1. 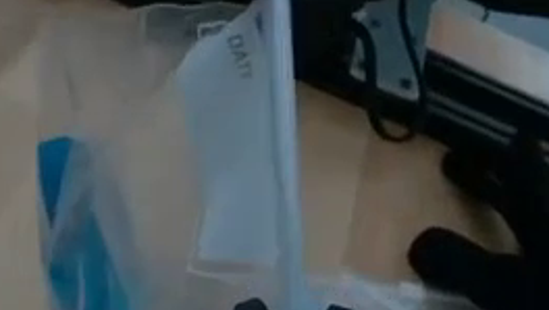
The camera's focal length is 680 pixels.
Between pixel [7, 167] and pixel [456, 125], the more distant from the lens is pixel [456, 125].
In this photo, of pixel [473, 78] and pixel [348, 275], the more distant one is pixel [473, 78].
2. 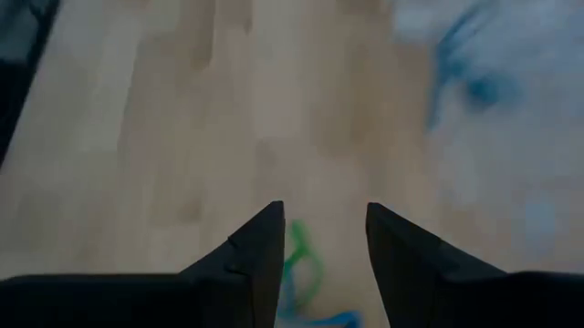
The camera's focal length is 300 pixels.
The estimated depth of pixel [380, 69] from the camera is 268 millimeters.
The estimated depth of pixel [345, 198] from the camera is 226 millimeters.
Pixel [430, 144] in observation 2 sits 233 millimeters from the camera.
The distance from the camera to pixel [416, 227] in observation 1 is 409 millimeters.
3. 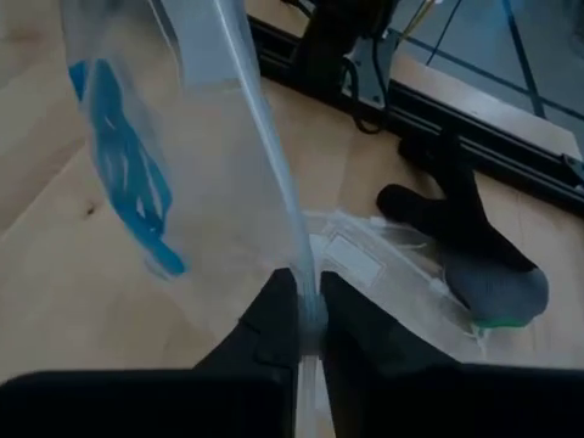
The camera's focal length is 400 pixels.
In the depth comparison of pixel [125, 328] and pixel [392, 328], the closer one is pixel [392, 328].
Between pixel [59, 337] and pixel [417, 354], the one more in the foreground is pixel [417, 354].
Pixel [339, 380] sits 78 millimeters from the camera.
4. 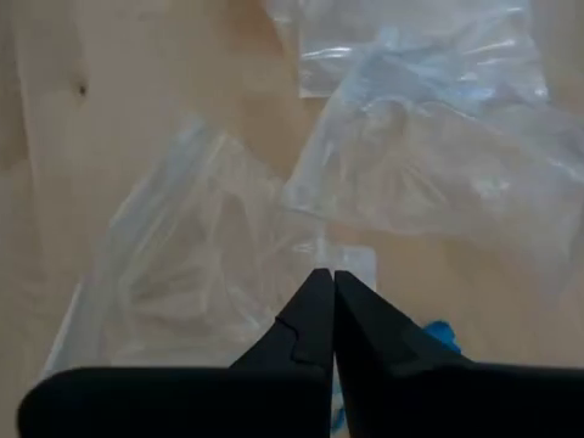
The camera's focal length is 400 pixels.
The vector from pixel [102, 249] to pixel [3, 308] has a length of 59 millimeters.
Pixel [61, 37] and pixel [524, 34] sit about 317 millimeters from each other.
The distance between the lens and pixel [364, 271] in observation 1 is 371 millimeters.
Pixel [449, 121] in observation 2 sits 238 millimeters from the camera.
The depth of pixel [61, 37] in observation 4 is 266 millimeters.
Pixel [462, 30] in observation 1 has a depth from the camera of 585 millimeters.
